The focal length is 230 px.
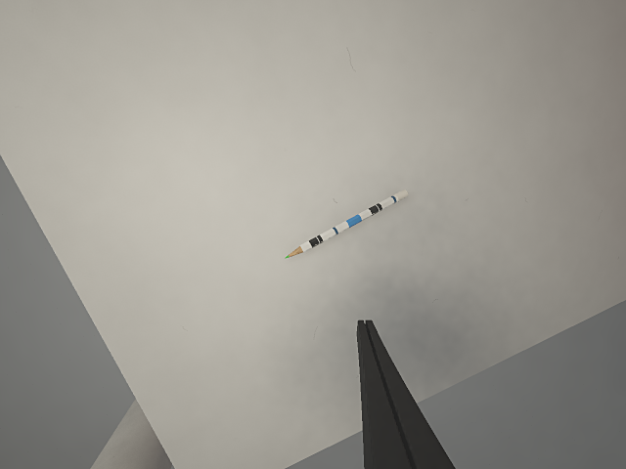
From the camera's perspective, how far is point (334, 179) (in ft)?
0.689

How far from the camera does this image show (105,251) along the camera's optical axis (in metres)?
0.181

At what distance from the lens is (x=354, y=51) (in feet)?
0.648

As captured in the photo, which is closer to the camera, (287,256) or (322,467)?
(287,256)

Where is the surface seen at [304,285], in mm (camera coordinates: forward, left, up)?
(219, 8, -48)

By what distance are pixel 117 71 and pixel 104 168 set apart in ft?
0.228

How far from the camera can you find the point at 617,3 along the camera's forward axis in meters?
0.245

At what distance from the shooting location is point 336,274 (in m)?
0.224

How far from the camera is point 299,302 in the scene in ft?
0.722

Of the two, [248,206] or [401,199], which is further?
[401,199]

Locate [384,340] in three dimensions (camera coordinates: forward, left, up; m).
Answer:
(0.246, -0.076, -0.112)

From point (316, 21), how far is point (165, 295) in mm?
256

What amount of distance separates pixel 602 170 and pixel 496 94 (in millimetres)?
175

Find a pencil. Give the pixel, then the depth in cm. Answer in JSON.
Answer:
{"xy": [349, 223], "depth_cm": 21.1}

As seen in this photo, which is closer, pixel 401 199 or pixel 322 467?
pixel 401 199

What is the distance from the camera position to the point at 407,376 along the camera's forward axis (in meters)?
0.259

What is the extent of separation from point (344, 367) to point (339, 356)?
0.015 meters

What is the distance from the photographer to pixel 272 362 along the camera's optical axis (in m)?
0.223
